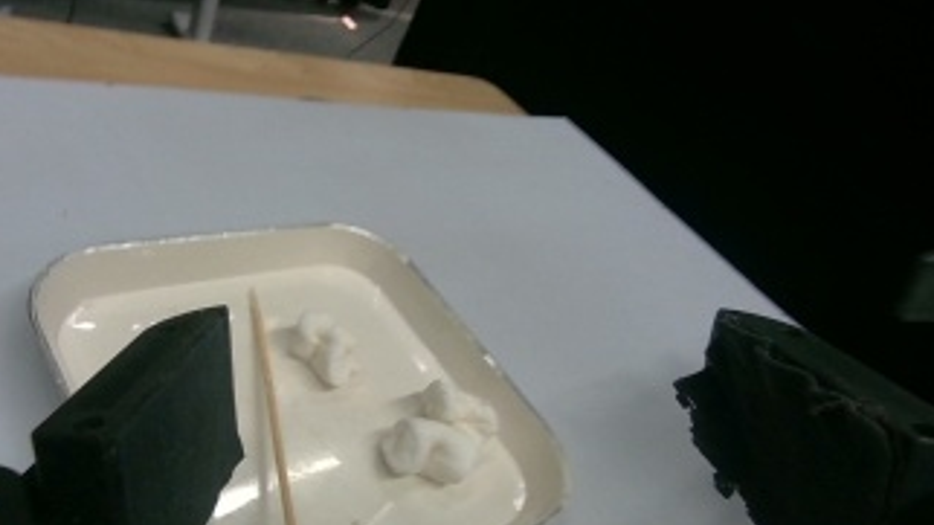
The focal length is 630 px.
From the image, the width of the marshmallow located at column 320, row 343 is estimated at 0.7 inches.
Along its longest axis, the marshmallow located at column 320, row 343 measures 1.0 inches.
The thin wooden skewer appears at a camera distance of 9.5 inches.
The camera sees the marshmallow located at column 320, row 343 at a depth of 9.1 inches.
